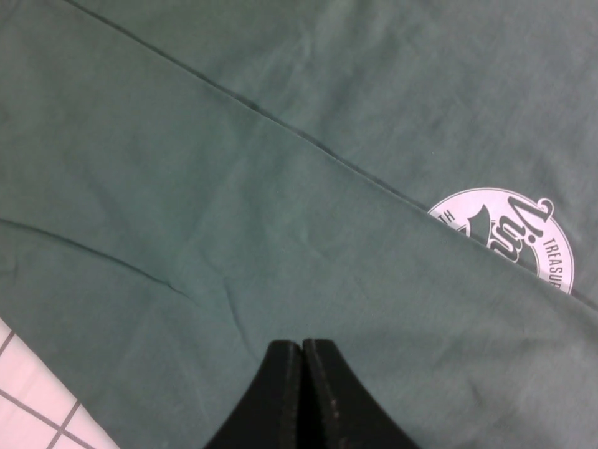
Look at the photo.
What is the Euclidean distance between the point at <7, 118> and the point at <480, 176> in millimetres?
249
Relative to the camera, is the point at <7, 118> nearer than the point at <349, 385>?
no
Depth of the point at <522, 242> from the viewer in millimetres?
291
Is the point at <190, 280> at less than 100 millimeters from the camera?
no
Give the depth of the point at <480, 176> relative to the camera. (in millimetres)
295
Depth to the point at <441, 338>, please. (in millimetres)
285
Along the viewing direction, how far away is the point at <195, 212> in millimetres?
290
